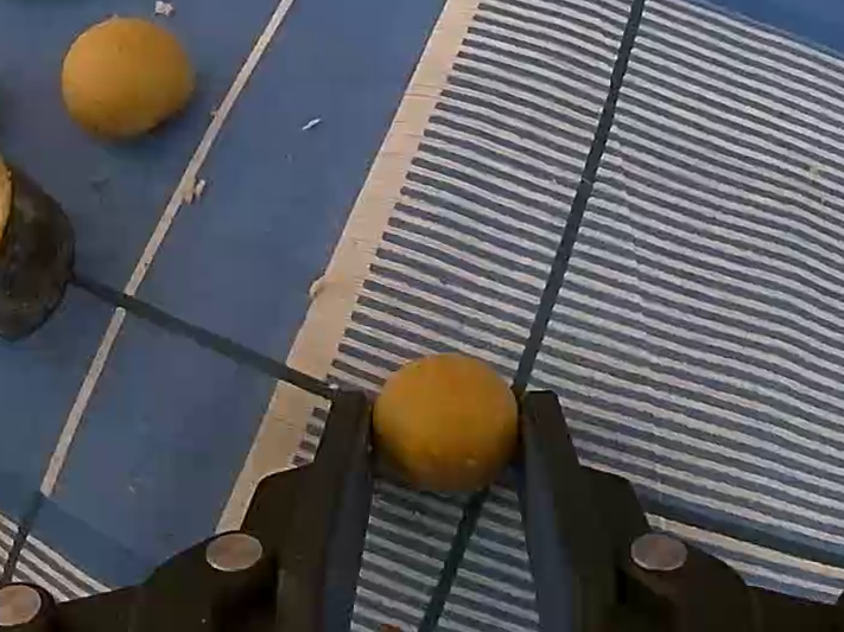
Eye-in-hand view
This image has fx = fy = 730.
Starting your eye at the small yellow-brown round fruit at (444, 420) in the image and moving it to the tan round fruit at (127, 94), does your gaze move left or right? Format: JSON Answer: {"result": "left"}
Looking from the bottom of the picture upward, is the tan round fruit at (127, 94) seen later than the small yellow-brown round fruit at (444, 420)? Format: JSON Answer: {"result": "yes"}
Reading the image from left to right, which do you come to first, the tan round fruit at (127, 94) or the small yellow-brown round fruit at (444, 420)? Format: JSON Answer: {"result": "the tan round fruit"}
